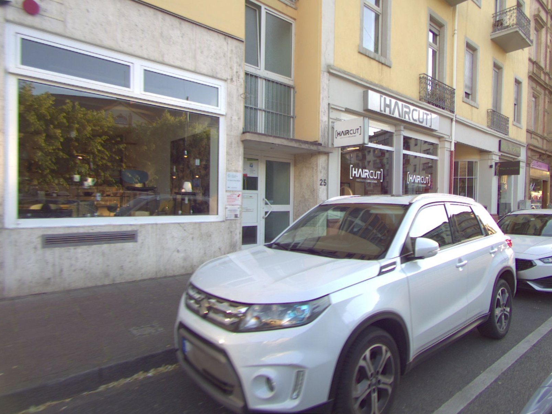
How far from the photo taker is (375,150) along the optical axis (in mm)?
16460

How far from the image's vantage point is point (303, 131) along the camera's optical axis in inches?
337

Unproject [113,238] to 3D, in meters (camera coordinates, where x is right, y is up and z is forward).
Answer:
(-2.52, -0.47, 5.40)

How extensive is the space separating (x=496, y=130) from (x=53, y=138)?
18.6 m

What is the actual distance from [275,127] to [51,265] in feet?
18.1

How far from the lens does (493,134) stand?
15.0m

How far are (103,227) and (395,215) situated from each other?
170 inches

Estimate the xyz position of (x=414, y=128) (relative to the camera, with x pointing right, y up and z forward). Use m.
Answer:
(4.62, 2.51, 11.21)

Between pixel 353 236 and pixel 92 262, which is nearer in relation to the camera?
pixel 353 236

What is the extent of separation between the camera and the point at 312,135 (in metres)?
8.27

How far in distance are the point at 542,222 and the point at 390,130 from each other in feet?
15.3

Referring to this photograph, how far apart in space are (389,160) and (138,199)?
24.6 ft

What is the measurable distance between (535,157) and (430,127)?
11792 millimetres

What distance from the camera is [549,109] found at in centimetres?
2012

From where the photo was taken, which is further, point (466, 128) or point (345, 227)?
point (466, 128)

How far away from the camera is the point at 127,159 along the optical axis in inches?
468

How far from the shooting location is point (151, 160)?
10026 millimetres

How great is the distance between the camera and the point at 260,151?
8.17 meters

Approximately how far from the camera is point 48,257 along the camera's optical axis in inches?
192

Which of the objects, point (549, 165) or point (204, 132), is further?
point (549, 165)

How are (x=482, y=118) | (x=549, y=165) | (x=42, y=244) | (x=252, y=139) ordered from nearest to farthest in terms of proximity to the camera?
(x=42, y=244) < (x=252, y=139) < (x=482, y=118) < (x=549, y=165)

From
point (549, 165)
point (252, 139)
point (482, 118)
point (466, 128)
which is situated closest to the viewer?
point (252, 139)

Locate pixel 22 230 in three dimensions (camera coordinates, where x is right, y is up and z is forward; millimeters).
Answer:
(-3405, -306, 4717)
